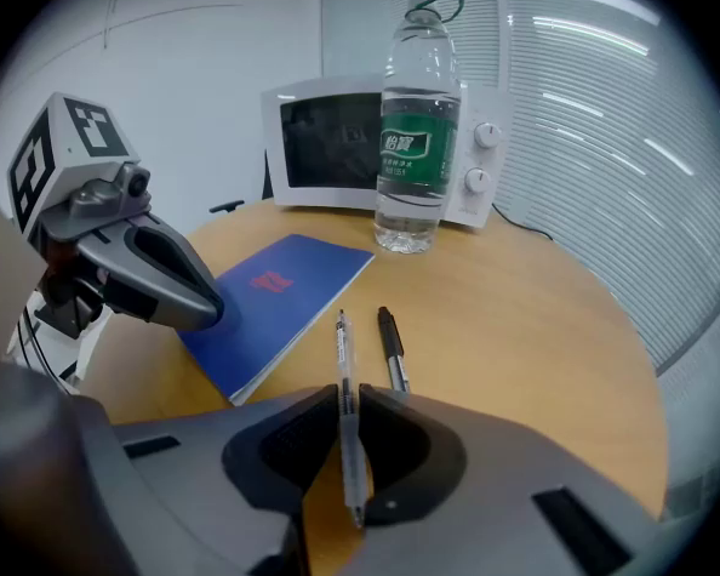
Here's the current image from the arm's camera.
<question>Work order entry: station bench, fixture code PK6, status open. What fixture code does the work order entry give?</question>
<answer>Fixture code PK6</answer>
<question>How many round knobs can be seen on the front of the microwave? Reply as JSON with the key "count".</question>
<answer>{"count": 2}</answer>
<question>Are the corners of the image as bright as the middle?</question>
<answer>No, the corners fade to black, as with a wide fisheye lens.</answer>
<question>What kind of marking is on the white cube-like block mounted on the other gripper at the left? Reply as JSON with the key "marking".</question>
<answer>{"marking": "black and white square fiducial marker patterns"}</answer>
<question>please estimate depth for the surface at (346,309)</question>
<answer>0.161 m</answer>
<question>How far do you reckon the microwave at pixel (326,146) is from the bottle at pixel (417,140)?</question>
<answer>0.198 m</answer>
